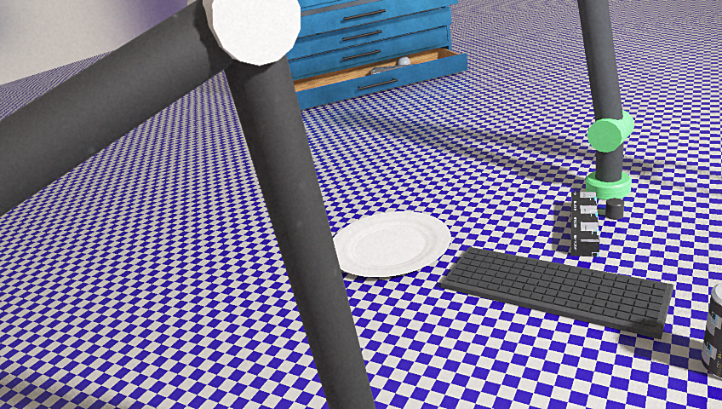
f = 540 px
> Find the depth of the surface at (x=660, y=30).
Options: 2409 millimeters | 590 millimeters | 1192 millimeters
2409 millimeters
> How far is the cylinder near (x=615, y=209) from where the picture was taken?
Options: 4199 millimeters | 1098 millimeters | 2147 millimeters
1098 millimeters
> If you stretched a string from the plate near (x=391, y=244) straight to the keyboard near (x=564, y=290), how long would it be?
Options: 740 millimeters | 375 millimeters | 1459 millimeters | 191 millimeters
375 millimeters
> Which is the more distant of the keyboard near (x=564, y=290) and the plate near (x=391, y=244)?
Options: the plate | the keyboard
the plate
> Could you estimate how far the surface at (x=400, y=228) is from the camera?
Options: 338 millimeters | 640 millimeters | 1210 millimeters | 179 millimeters
1210 millimeters
> Find the distance between the cylinder near (x=615, y=209) and the box near (x=584, y=225).
Options: 107 millimeters | 178 millimeters
107 millimeters
